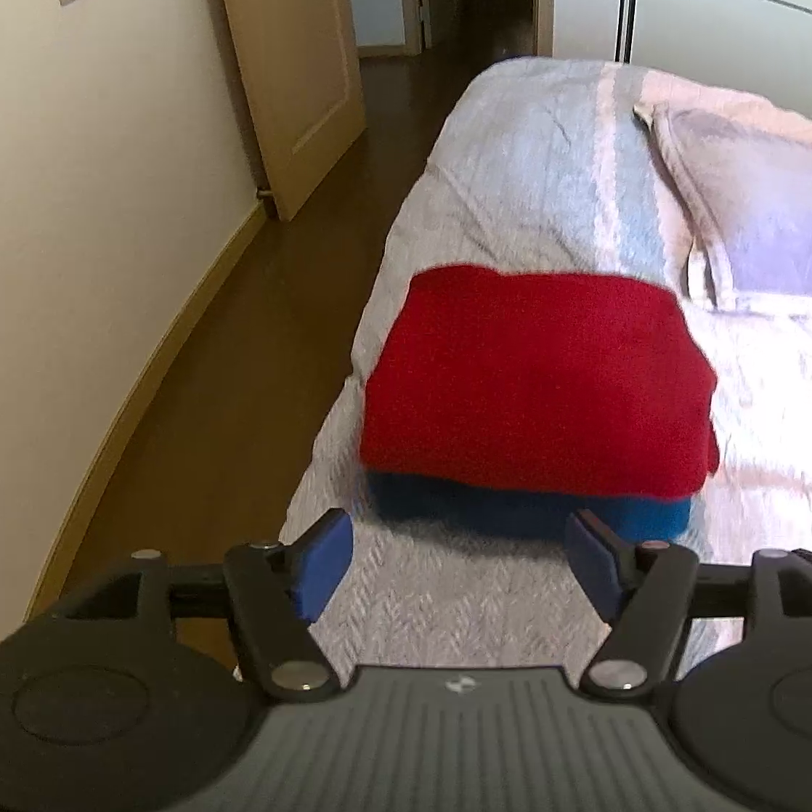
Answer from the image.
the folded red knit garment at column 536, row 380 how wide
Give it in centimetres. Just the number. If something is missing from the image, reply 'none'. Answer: 27.2
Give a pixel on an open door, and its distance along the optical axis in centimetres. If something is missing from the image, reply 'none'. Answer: column 296, row 64, 148.9 cm
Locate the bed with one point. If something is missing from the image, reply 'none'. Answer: column 514, row 165
